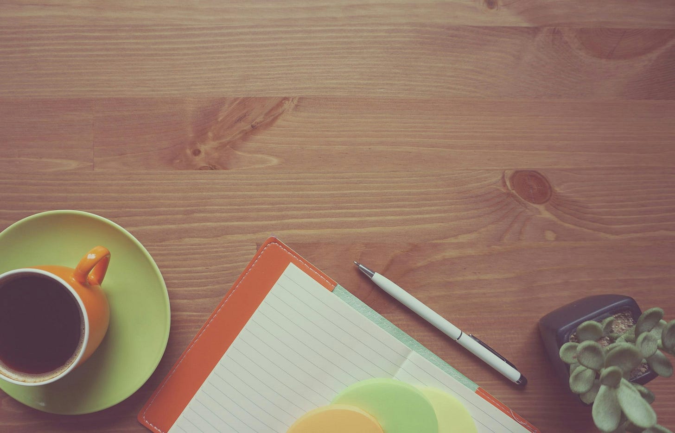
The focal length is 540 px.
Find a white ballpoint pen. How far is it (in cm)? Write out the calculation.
Pixel: (447, 328)
Endpoints: (355, 263), (526, 382)
Size in the image = sqrt((526 - 355)^2 + (382 - 263)^2) = 208 px
True size ≈ 14.0 cm
Distance = focal length * true size / size in the image = 540 * 14.0 / 208 = 36.3 cm
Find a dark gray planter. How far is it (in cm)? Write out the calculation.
Pixel: (578, 315)
Endpoints: (542, 338), (640, 311)
Size in the image = sqrt((640 - 542)^2 + (338 - 311)^2) = 102 px
True size ≈ 6.5 cm
Distance = focal length * true size / size in the image = 540 * 6.5 / 102 = 34.4 cm
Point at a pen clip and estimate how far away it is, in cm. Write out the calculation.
Pixel: (492, 351)
Endpoints: (468, 334), (517, 369)
Size in the image = sqrt((517 - 468)^2 + (369 - 334)^2) = 60 px
True size ≈ 4.1 cm
Distance = focal length * true size / size in the image = 540 * 4.1 / 60 = 36.9 cm
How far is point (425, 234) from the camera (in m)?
0.380
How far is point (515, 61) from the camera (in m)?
0.390
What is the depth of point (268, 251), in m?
0.369
